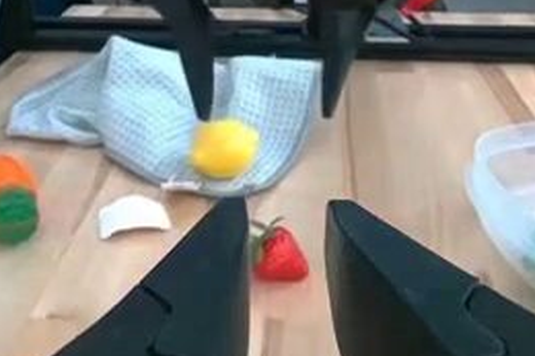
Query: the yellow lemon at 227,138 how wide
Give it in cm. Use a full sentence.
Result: The estimated width of the yellow lemon at 227,138 is 4.5 centimetres.
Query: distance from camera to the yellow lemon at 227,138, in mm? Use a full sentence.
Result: The yellow lemon at 227,138 sits 491 millimetres from the camera.
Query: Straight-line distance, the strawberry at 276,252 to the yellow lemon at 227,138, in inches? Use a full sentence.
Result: The yellow lemon at 227,138 lies at a distance from the strawberry at 276,252 of about 4.8 inches.
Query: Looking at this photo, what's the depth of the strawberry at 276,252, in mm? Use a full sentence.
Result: The strawberry at 276,252 lies at roughly 391 millimetres from the camera.
